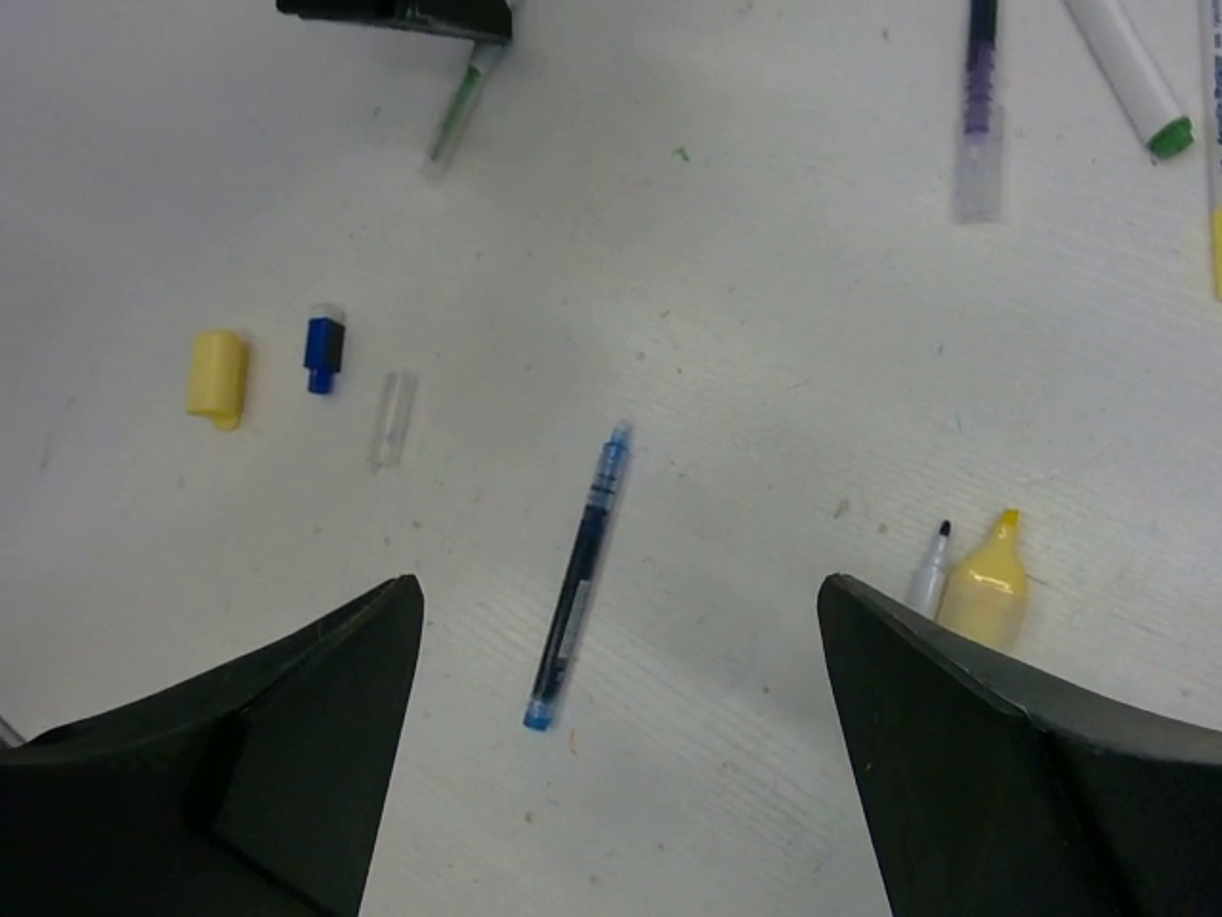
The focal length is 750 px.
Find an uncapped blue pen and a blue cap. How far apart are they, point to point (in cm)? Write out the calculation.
Uncapped blue pen: pixel (577, 574), depth ≈ 28.5 cm
Blue cap: pixel (321, 352), depth ≈ 33.1 cm
Difference in the image plane ≈ 14.8 cm
Depth difference = 33.1 - 28.5 = 4.6 cm
Straight-line distance = √(difference in the image plane² + depth difference²) = √(14.8² + 4.6²) = 15.5 cm
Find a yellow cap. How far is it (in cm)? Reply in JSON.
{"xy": [218, 377], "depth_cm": 34.2}
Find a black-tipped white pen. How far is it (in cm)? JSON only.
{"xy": [930, 564], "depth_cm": 24.8}
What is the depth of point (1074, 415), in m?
0.246
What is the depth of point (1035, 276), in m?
0.257
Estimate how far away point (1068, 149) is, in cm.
26.0
